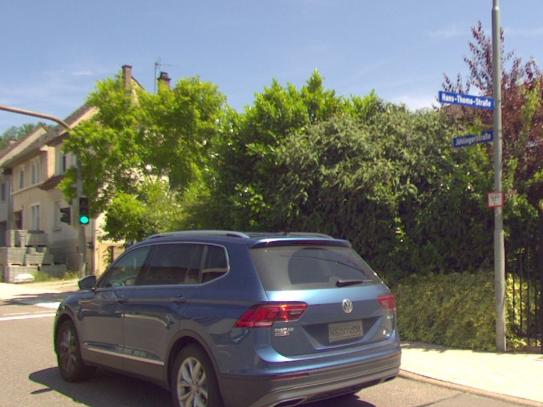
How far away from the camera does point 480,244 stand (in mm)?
8815

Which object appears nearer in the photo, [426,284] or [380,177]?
[426,284]

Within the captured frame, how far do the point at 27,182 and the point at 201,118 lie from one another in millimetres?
24035

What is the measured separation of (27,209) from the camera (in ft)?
133

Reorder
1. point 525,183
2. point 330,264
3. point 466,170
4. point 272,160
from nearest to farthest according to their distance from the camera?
point 330,264, point 525,183, point 466,170, point 272,160

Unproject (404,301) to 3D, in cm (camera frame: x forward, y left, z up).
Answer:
(416, -98, -70)

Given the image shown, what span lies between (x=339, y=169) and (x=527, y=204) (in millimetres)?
3362

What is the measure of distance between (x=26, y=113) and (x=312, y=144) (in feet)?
36.3

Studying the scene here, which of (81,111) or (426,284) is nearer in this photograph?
(426,284)

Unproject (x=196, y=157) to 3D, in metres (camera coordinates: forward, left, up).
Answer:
(21.28, 2.51, 1.53)

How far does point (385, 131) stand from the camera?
10.6m

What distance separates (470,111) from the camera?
30.1 ft

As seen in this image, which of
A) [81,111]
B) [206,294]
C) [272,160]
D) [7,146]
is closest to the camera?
[206,294]

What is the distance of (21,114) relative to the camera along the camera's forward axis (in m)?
18.3

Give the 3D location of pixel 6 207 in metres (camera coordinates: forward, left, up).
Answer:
(44.44, 18.00, -0.39)

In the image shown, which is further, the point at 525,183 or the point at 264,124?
the point at 264,124

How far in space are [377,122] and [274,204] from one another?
248 centimetres

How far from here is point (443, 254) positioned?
27.8ft

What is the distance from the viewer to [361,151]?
31.9ft

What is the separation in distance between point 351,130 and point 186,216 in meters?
4.76

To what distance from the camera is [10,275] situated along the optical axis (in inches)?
1185

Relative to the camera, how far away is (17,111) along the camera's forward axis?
720 inches

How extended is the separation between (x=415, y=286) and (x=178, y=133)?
16094 millimetres
